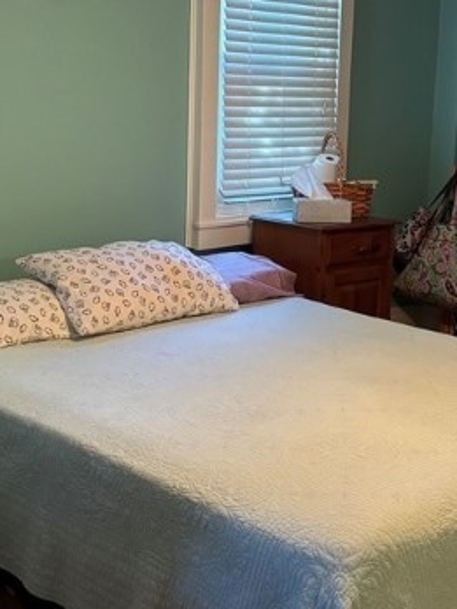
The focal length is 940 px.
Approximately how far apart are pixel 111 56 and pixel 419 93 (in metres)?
1.94

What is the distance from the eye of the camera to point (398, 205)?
4.98 m

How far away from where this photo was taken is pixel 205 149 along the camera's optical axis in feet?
13.1

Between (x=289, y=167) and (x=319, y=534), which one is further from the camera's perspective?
(x=289, y=167)

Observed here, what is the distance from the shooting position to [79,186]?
3.68m

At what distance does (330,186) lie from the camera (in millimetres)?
4159

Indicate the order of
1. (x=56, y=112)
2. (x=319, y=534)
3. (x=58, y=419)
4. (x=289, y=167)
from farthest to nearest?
(x=289, y=167) > (x=56, y=112) > (x=58, y=419) > (x=319, y=534)

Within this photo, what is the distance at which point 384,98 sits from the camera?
15.6 feet

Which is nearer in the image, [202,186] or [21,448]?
[21,448]

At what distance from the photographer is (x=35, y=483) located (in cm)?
248

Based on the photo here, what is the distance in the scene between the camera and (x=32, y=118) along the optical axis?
3.49 metres

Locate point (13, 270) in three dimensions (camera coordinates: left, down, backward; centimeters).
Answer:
(79, -13, -357)

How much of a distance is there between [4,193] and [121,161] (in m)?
0.52

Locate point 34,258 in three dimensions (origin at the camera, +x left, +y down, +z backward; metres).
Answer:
(0.68, -0.17, -3.39)

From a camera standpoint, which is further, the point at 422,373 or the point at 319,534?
the point at 422,373

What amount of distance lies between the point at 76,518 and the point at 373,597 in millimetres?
845

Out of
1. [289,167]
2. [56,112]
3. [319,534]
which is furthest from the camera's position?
[289,167]

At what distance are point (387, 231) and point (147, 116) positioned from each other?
121 centimetres

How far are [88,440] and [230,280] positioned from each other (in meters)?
1.41

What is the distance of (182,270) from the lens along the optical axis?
11.4ft

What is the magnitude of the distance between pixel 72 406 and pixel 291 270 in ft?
5.65

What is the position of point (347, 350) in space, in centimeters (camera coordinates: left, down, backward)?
(-39, 15, -304)

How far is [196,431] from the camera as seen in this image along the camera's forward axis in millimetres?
2348
